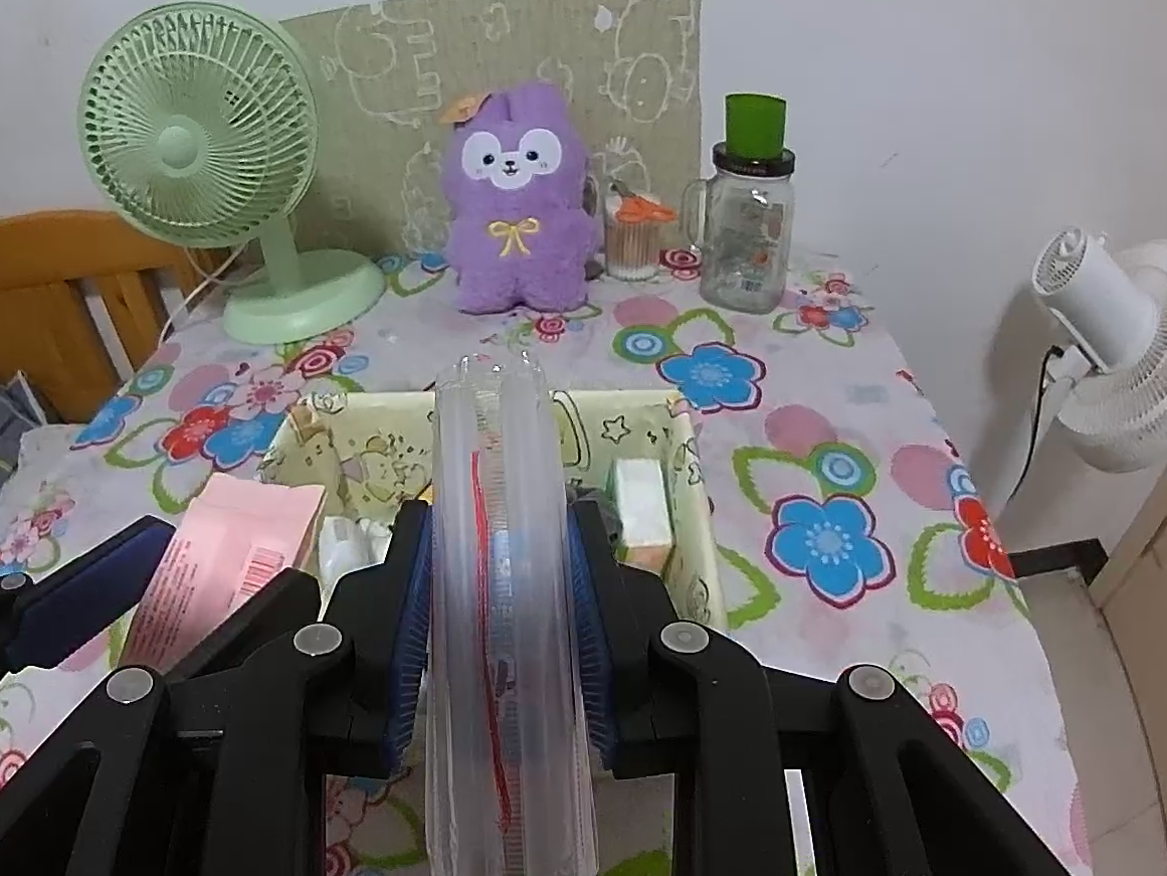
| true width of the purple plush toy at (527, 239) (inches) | 5 |
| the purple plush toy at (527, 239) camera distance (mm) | 527 |
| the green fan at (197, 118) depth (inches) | 16 |
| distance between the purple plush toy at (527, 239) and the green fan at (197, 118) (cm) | 29 |
